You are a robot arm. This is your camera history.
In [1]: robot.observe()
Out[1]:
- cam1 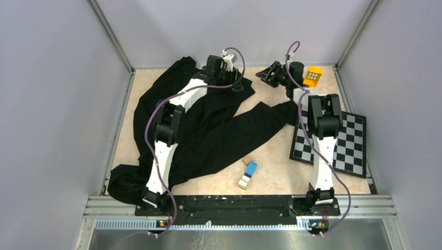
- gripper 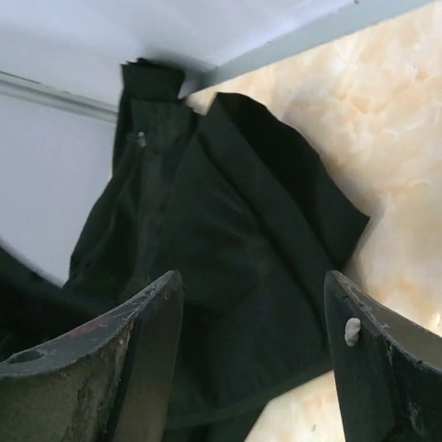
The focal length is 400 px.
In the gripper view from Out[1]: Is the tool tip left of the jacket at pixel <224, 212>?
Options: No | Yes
No
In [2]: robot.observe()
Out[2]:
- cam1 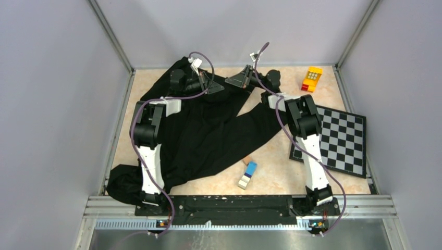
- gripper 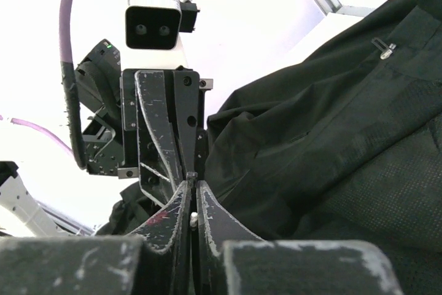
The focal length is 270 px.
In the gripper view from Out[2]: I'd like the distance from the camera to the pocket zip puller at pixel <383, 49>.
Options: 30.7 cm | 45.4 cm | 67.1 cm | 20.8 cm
30.7 cm
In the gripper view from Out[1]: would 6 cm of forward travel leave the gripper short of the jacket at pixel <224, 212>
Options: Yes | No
Yes
